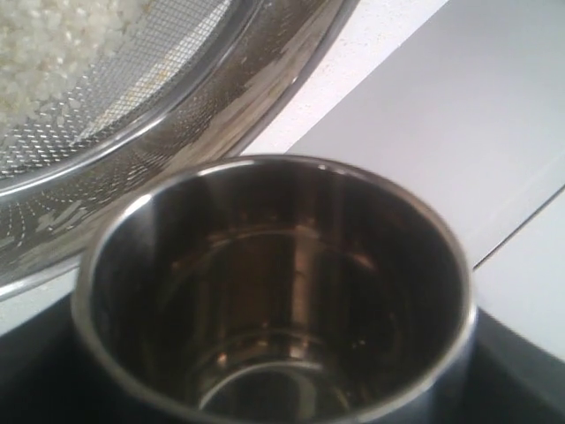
Estimate the distance that separates the grains at (44, 53) and point (410, 182). (in inches) 35.6 in
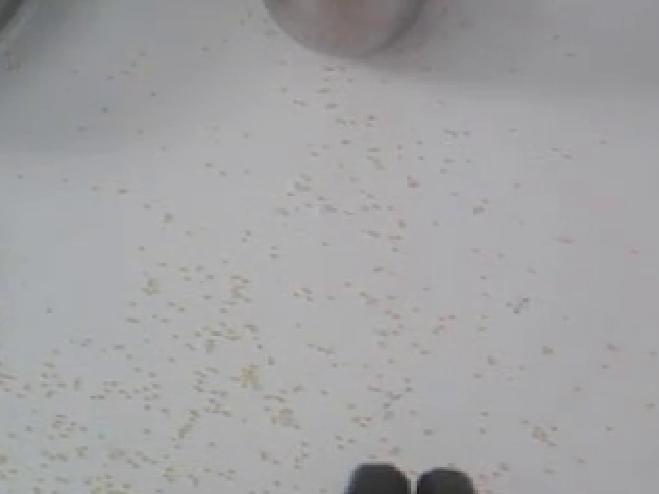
Estimate the distance that separates point (103, 409) and point (111, 326). (in inches) 1.4 in
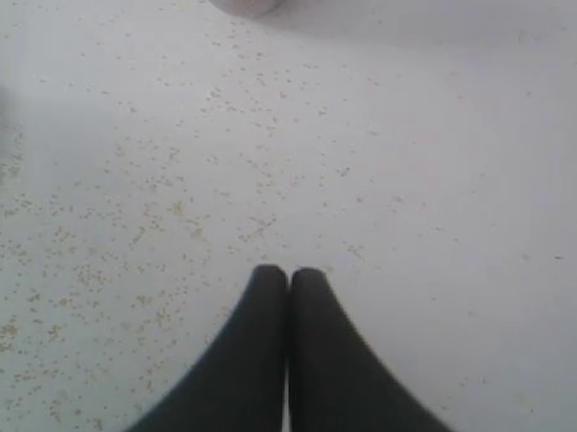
Estimate the distance that separates point (155, 68) and point (343, 200). (in inches) 6.5 in
